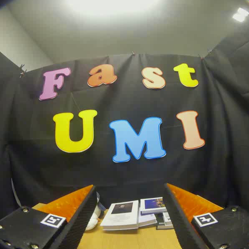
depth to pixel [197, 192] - 77.9cm
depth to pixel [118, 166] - 85.8cm
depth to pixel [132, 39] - 197.8cm
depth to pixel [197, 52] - 202.6cm
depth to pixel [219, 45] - 79.1cm
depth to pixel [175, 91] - 98.5cm
